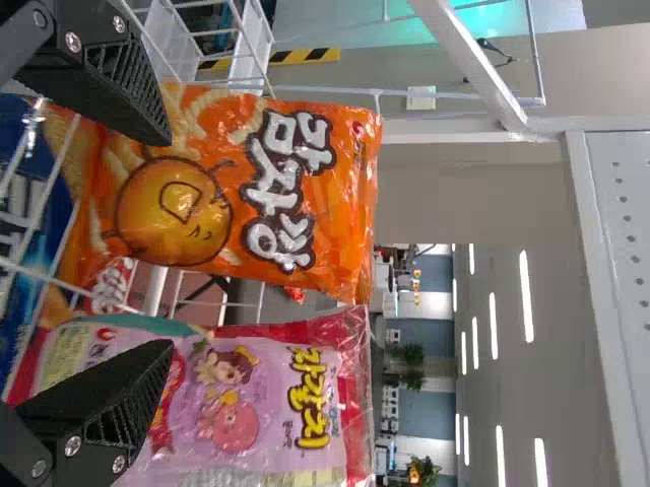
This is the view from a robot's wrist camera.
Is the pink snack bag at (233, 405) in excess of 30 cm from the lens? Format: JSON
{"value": false}
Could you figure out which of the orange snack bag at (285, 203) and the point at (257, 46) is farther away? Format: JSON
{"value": "point at (257, 46)"}
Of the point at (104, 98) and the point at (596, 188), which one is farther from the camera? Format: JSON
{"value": "point at (596, 188)"}
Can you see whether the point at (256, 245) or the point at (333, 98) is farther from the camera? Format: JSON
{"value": "point at (333, 98)"}
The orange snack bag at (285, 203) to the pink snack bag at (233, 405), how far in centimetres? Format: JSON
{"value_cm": 13.7}
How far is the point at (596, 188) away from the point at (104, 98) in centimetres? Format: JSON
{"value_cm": 33.0}
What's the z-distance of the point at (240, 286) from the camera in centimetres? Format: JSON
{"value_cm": 98.0}
